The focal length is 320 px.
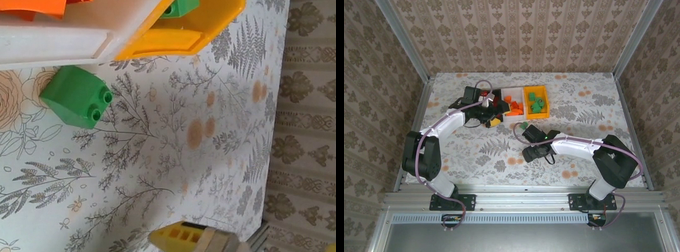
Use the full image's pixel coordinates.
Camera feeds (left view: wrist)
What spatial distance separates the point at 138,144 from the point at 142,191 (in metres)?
0.053

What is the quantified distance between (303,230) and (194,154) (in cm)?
46.7

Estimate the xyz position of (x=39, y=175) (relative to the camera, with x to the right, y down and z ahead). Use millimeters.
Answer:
(-92, 35, 224)

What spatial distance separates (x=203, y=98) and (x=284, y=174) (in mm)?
426

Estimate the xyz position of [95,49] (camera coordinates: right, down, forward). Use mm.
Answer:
(-45, -48, 202)

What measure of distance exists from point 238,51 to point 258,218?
38.7cm

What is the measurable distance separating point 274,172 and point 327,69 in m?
0.252

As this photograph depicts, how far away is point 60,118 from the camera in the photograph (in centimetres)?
23.2

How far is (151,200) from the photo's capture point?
1.141ft

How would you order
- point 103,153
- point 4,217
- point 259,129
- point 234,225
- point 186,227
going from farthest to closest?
point 259,129 → point 234,225 → point 186,227 → point 103,153 → point 4,217

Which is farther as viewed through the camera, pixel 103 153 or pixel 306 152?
pixel 306 152

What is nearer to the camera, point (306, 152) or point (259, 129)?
point (259, 129)

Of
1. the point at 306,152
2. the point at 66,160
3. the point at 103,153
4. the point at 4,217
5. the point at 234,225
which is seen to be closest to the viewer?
the point at 4,217

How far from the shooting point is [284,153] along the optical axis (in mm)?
740

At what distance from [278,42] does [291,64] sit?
0.104m

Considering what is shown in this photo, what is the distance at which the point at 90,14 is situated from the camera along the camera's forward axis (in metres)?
0.206

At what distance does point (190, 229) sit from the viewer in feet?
0.983

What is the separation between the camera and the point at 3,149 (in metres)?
0.200

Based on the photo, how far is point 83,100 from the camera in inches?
8.46

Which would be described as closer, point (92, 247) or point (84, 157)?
point (84, 157)

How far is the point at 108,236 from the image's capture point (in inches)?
11.64

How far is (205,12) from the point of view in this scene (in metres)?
0.298

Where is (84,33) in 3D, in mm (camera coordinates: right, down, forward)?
(-49, -54, 189)
